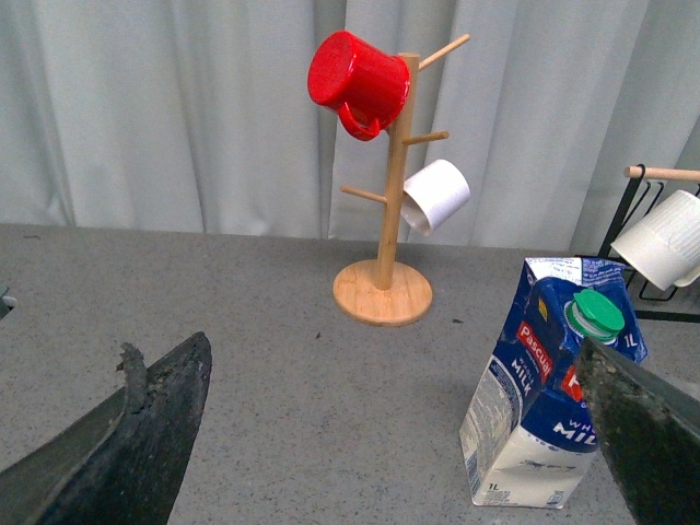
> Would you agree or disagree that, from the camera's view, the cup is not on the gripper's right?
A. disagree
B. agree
A
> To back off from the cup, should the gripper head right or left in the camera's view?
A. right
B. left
B
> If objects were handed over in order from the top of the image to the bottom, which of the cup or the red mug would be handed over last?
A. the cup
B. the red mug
A
